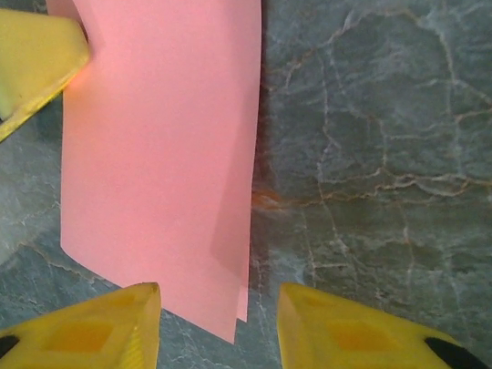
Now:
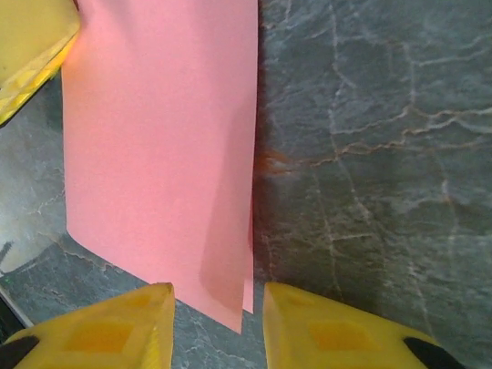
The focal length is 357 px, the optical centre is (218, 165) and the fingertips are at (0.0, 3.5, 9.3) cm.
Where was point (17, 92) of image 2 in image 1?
[23, 115]
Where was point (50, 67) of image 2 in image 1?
[55, 92]
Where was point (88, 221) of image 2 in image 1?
[81, 236]
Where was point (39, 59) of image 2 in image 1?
[50, 88]
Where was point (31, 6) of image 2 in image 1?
[46, 40]
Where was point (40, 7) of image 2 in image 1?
[54, 41]
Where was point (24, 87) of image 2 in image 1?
[30, 110]
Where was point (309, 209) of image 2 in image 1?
[296, 240]
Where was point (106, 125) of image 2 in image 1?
[106, 147]
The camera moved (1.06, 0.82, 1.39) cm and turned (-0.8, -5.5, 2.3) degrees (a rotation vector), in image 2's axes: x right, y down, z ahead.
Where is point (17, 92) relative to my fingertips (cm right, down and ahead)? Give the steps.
Same point in image 1: (23, 115)
Lens distortion: small
With the camera's turn undone = (23, 115) rotated by (0.8, 5.5, -2.3) degrees = (63, 119)
Disparity in x = 63 - 17 = 46 px
Pixels from centre = 63 - 218 = -155 px
Depth = (focal length * move right - pixels from centre * move ahead) / disparity = (357 * 1.06 - (-155) * 1.39) / 46 = (378.42 - (-215.45)) / 46 = 593.87 / 46 = 12.9 cm
Right of the camera = (x - centre x) * depth / focal length = (17 - 218) * 12.9 / 357 = -7.3 cm
Down from the camera = (y - centre y) * depth / focal length = (92 - 165) * 12.9 / 357 = -2.6 cm
From the fingertips = (right, down, depth) - fingertips = (-7.3, -2.6, 12.9) - (0.0, 3.5, 9.3) = (-7.3, -6.1, 3.6) cm
Would the fingertips close on that exact spot? no
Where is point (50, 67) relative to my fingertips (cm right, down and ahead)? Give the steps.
Same point in image 1: (55, 92)
Lens distortion: small
With the camera's turn undone = (55, 92) rotated by (0.8, 5.5, -2.3) degrees = (92, 95)
Disparity in x = 92 - 50 = 42 px
Pixels from centre = 92 - 218 = -126 px
Depth = (focal length * move right - pixels from centre * move ahead) / disparity = (357 * 1.06 - (-126) * 1.39) / 42 = (378.42 - (-175.14)) / 42 = 553.56 / 42 = 13.2 cm
Right of the camera = (x - centre x) * depth / focal length = (50 - 218) * 13.2 / 357 = -6.2 cm
Down from the camera = (y - centre y) * depth / focal length = (67 - 165) * 13.2 / 357 = -3.6 cm
From the fingertips = (right, down, depth) - fingertips = (-6.2, -3.6, 13.2) - (0.0, 3.5, 9.3) = (-6.2, -7.1, 3.9) cm
Would the fingertips close on that exact spot? no
